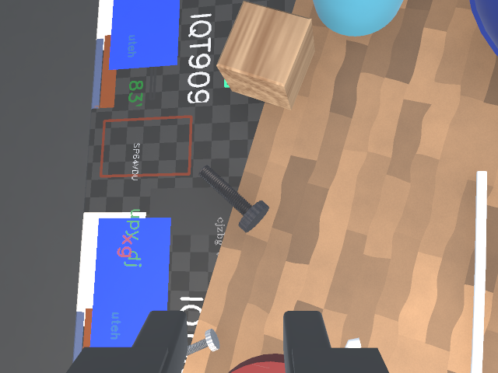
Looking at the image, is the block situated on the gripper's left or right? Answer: Looks like right.
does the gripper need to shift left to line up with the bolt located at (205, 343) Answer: Yep.
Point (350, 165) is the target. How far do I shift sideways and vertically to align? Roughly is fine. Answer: The offset is 7 centimeters right and 3 centimeters up.
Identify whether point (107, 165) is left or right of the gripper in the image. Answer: Hmm, left.
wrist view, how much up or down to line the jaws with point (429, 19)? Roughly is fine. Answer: Around 13 centimeters up, I think.
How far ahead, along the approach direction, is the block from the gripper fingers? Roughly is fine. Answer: I'd say 16 centimeters.
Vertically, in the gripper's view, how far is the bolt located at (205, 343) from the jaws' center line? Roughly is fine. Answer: Shift 9 centimeters down to line up.
